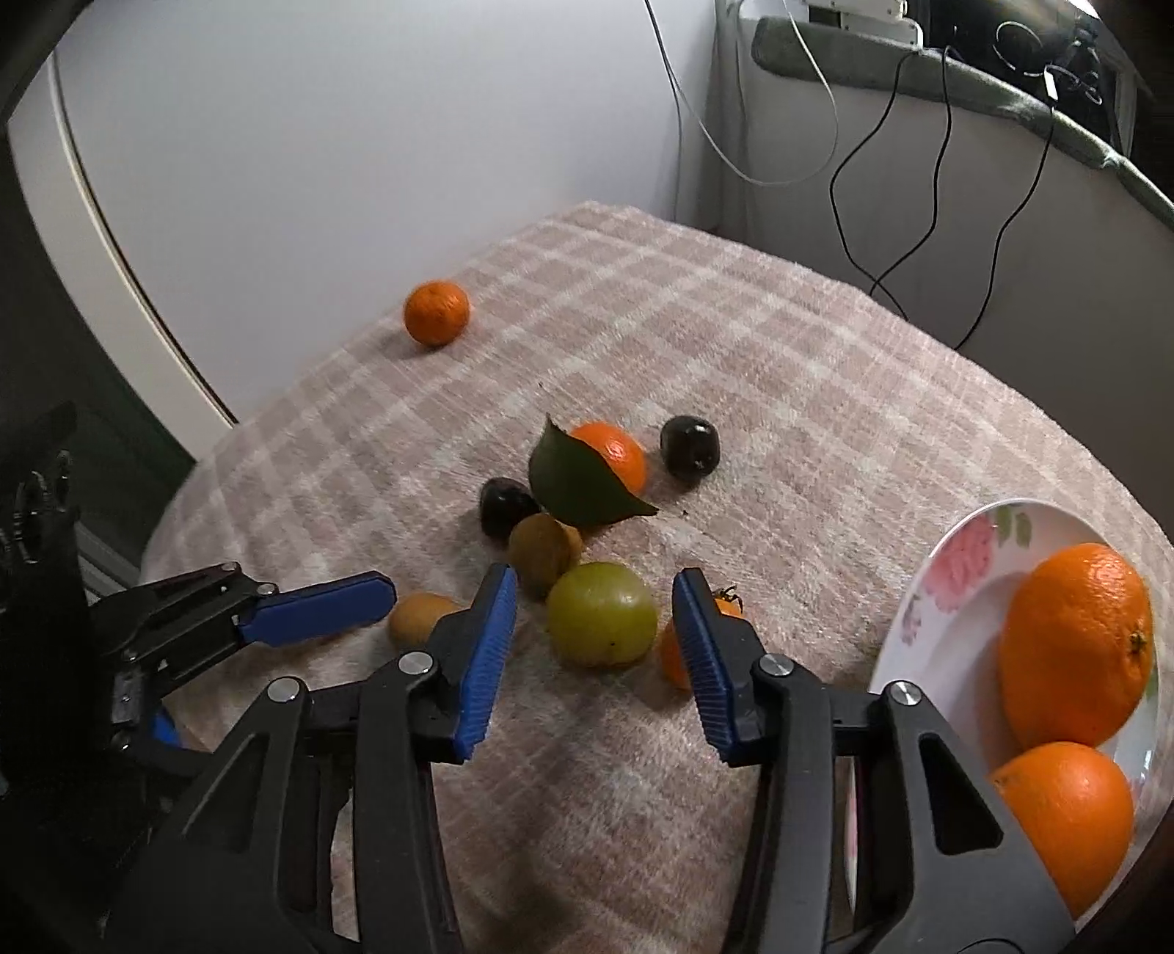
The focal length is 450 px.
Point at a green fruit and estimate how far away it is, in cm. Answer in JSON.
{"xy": [601, 610], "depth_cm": 12.3}
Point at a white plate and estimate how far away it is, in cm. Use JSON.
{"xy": [939, 643], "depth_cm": 10.4}
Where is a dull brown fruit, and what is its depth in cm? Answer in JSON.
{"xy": [544, 548], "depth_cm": 14.4}
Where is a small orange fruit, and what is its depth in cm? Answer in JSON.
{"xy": [438, 306], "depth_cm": 23.2}
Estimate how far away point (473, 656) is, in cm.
8.1
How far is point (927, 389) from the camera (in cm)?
18.9
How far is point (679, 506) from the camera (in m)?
0.170
